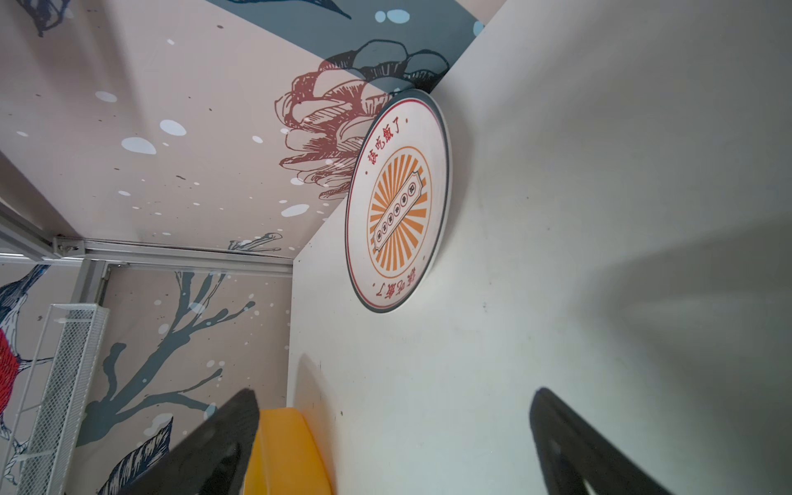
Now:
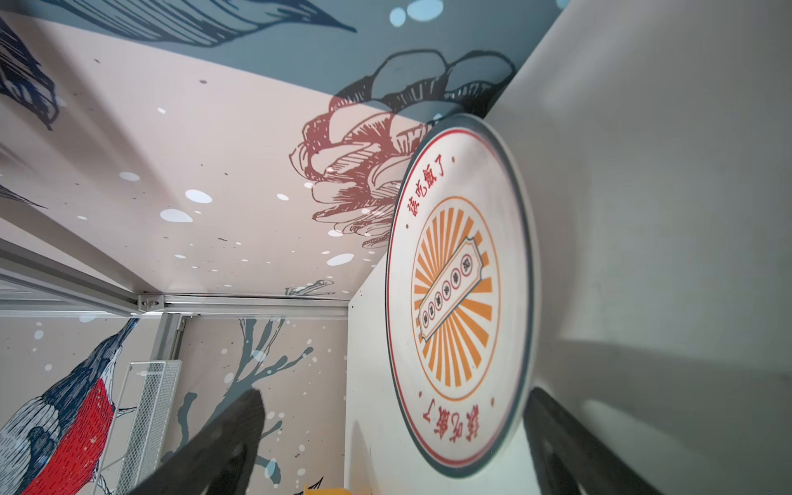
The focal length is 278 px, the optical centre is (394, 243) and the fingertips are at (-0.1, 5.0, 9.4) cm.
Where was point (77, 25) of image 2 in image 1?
out of view
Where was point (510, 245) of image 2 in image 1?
[439, 170]
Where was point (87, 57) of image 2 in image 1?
out of view
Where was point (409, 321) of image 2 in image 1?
[365, 241]
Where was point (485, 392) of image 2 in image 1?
[420, 257]
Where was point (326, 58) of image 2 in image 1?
[325, 31]
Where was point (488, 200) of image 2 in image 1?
[429, 148]
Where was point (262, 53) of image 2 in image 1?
[277, 16]
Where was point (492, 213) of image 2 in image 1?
[431, 155]
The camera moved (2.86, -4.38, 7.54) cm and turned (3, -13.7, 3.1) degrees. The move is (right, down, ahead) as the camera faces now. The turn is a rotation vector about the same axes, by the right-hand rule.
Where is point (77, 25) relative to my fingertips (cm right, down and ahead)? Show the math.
Same point in image 1: out of view, so can't triangulate
Depth ≈ 13.6 cm
Right of the camera ≈ -15.6 cm
Down from the camera ≈ -10.0 cm
Offset = (right, down, depth) − fingertips = (-15.6, -10.0, 13.6) − (-0.1, 5.0, 9.4) = (-15.5, -15.0, 4.2) cm
If I closed now, would that point be between the fingertips? no
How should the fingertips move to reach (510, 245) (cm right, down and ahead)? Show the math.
Same point in image 1: (439, 170)
Lens distortion: small, but non-square pixels can throw off triangulation
Depth ≈ 11.3 cm
Right of the camera = (x − centre x) × depth ÷ focal length = (510 − 394) × 11.3 ÷ 278 = 4.7 cm
Down from the camera = (y − centre y) × depth ÷ focal length = (245 − 243) × 11.3 ÷ 278 = 0.1 cm
Offset = (right, down, depth) − fingertips = (4.7, 0.1, 11.3) − (-0.1, 5.0, 9.4) = (4.8, -4.9, 1.9) cm
If I closed now, would that point be between the fingertips? no
